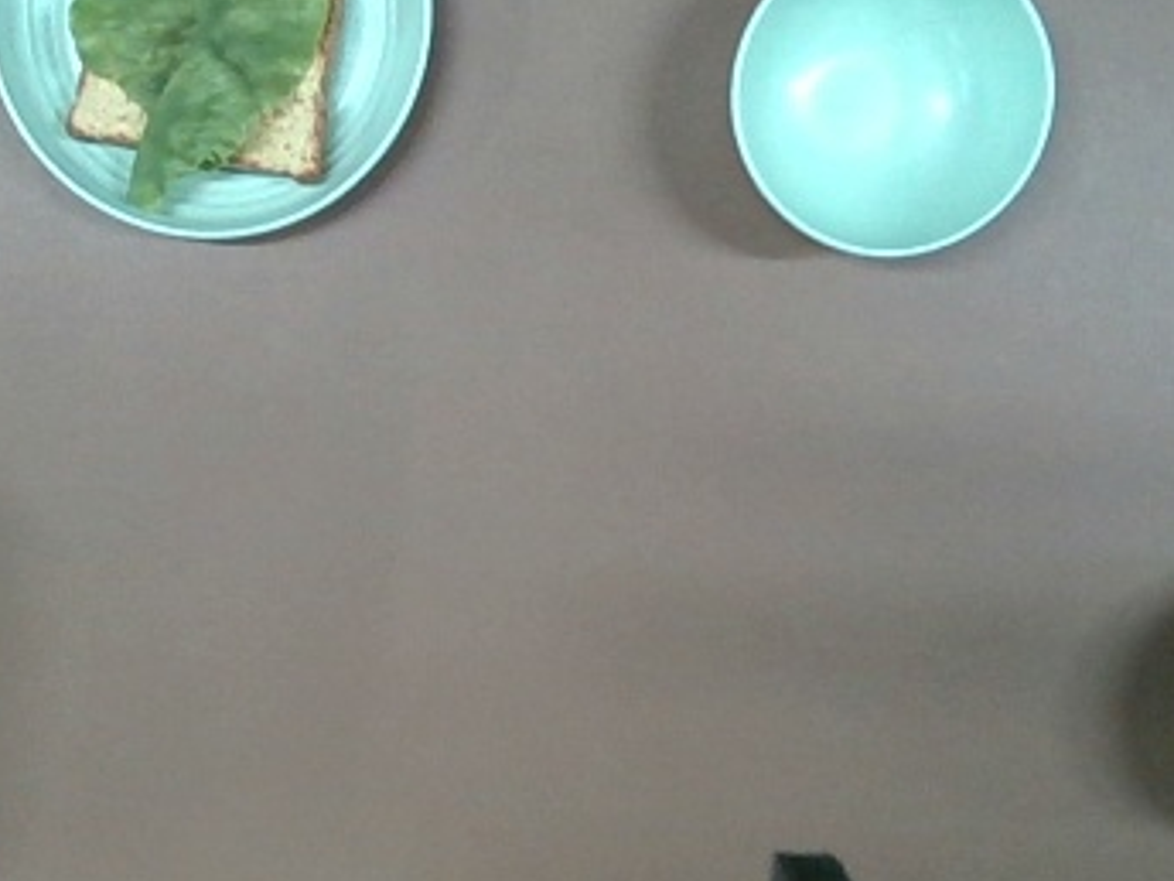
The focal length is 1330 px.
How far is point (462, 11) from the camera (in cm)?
60.4
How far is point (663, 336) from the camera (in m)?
0.62
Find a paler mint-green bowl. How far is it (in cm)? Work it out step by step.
Pixel: (889, 93)
Edge pixels: (732, 92), (1052, 92)
Apparent span = 1052 - 732 = 320 px
Physical span ≈ 13.4 cm
Distance from the camera = focal length * physical span / apparent span = 1330 * 13.4 / 320 = 55.7 cm
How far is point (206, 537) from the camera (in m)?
0.64
